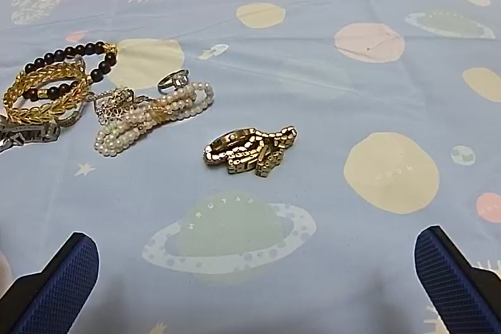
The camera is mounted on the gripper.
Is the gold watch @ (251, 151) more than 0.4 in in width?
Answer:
yes
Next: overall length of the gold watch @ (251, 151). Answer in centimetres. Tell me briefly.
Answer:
In real life, the gold watch @ (251, 151) is about 3.8 cm long.
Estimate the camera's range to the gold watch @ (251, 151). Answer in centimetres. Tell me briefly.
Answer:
From where the picture was taken, the gold watch @ (251, 151) is about 18.3 cm away.
